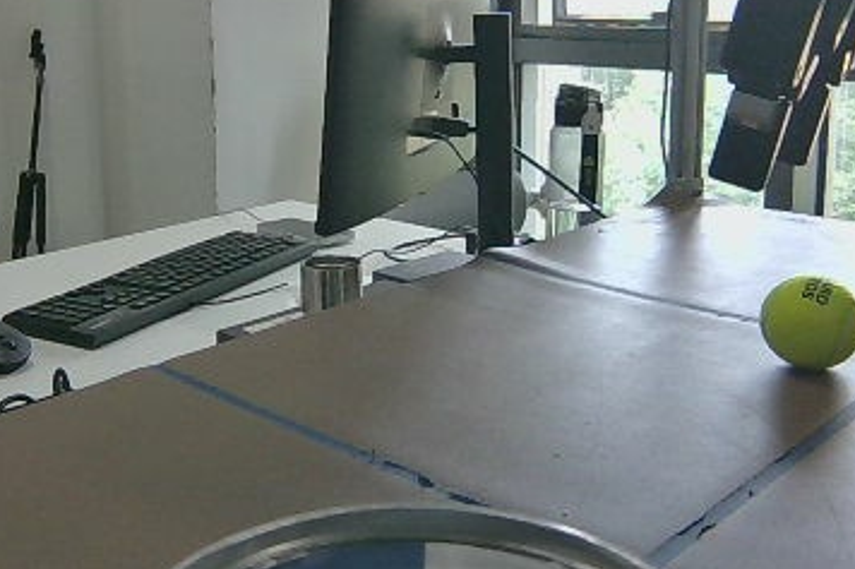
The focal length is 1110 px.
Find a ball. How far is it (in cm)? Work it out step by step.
Location: (810, 313)
Edges: (811, 277), (811, 368)
Apparent size = 368 - 277 = 91 px
True size ~ 6.4 cm
Distance = focal length * true size / apparent size = 1110 * 6.4 / 91 = 78.1 cm
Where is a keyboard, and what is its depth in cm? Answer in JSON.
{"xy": [116, 306], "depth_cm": 126.4}
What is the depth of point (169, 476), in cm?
65.1
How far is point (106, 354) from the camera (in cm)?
115.2
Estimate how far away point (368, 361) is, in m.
0.831
